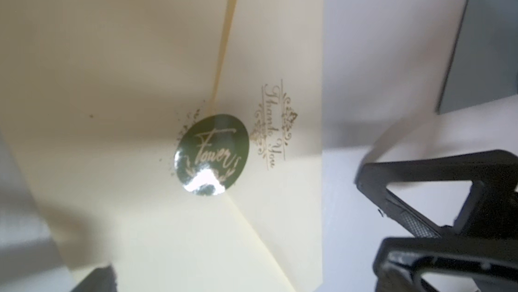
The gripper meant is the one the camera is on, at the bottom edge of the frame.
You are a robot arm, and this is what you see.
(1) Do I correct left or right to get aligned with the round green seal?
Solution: left
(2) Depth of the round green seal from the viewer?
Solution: 11.6cm
